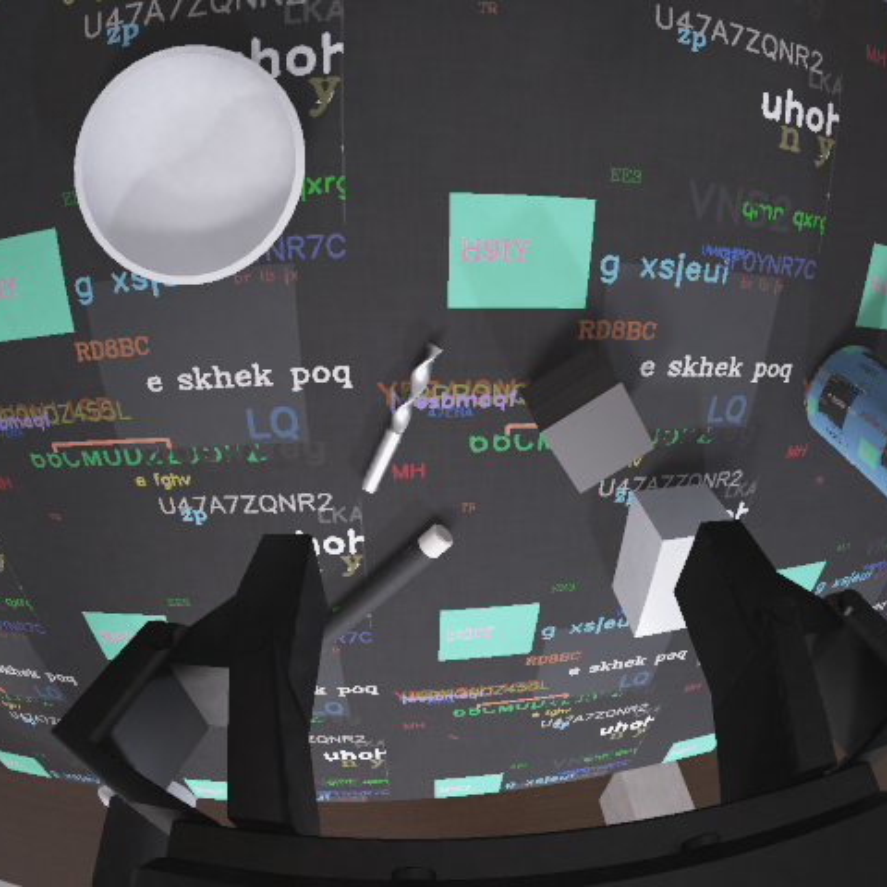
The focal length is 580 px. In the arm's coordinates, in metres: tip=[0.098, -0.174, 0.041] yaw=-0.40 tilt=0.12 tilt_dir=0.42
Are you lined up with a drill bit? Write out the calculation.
Drill bit: at (400, 422)
Where the gripper would land: (436, 319)
Offset right in the picture ≈ -0.016 m
Offset up in the picture ≈ -0.042 m
Picture right, in the arm's axes = (cos(yaw), sin(yaw)) = (cos(-0.40), sin(-0.40)) = (0.921, -0.389)
Picture up, in the arm's axes = (-sin(yaw), cos(yaw)) = (0.389, 0.921)
Move = offset right * picture right + offset up * picture up = -0.016 * (0.921, -0.389) + (-0.042) * (0.389, 0.921) = (-0.031, -0.032) m
New position = tip + move = (0.098, -0.174) + (-0.031, -0.032) = (0.067, -0.206) m
Distance to move = sqrt((-0.031)^2 + (-0.032)^2) = 0.045 m
Lined up (within 0.02 m)? 0.045 >= 0.02, so no
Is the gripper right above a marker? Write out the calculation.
Marker: at (387, 583)
Where the gripper would land: (436, 319)
Offset right in the picture ≈ -0.026 m
Offset up in the picture ≈ -0.127 m
Picture right, in the arm's axes = (cos(yaw), sin(yaw)) = (cos(-0.40), sin(-0.40)) = (0.921, -0.389)
Picture up, in the arm's axes = (-sin(yaw), cos(yaw)) = (0.389, 0.921)
Move = offset right * picture right + offset up * picture up = -0.026 * (0.921, -0.389) + (-0.127) * (0.389, 0.921) = (-0.073, -0.107) m
New position = tip + move = (0.098, -0.174) + (-0.073, -0.107) = (0.025, -0.281) m
Distance to move = sqrt((-0.073)^2 + (-0.107)^2) = 0.130 m
Lined up (within 0.02 m)? 0.130 >= 0.02, so no
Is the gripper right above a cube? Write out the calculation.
Cube: at (586, 418)
Where the gripper would land: (436, 319)
Offset right in the picture ≈ 0.052 m
Offset up in the picture ≈ -0.028 m
Picture right, in the arm's axes = (cos(yaw), sin(yaw)) = (cos(-0.40), sin(-0.40)) = (0.921, -0.389)
Picture up, in the arm's axes = (-sin(yaw), cos(yaw)) = (0.389, 0.921)
Move = offset right * picture right + offset up * picture up = 0.052 * (0.921, -0.389) + (-0.028) * (0.389, 0.921) = (0.037, -0.046) m
New position = tip + move = (0.098, -0.174) + (0.037, -0.046) = (0.135, -0.220) m
Distance to move = sqrt(0.037^2 + (-0.046)^2) = 0.059 m
Lined up (within 0.02 m)? 0.059 >= 0.02, so no
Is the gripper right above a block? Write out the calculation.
Block: at (660, 553)
Where the gripper would land: (436, 319)
Offset right in the picture ≈ 0.098 m
Offset up in the picture ≈ -0.099 m
Picture right, in the arm's axes = (cos(yaw), sin(yaw)) = (cos(-0.40), sin(-0.40)) = (0.921, -0.389)
Picture up, in the arm's axes = (-sin(yaw), cos(yaw)) = (0.389, 0.921)
Move = offset right * picture right + offset up * picture up = 0.098 * (0.921, -0.389) + (-0.099) * (0.389, 0.921) = (0.052, -0.129) m
New position = tip + move = (0.098, -0.174) + (0.052, -0.129) = (0.150, -0.303) m
Distance to move = sqrt(0.052^2 + (-0.129)^2) = 0.139 m
Lined up (within 0.02 m)? 0.139 >= 0.02, so no
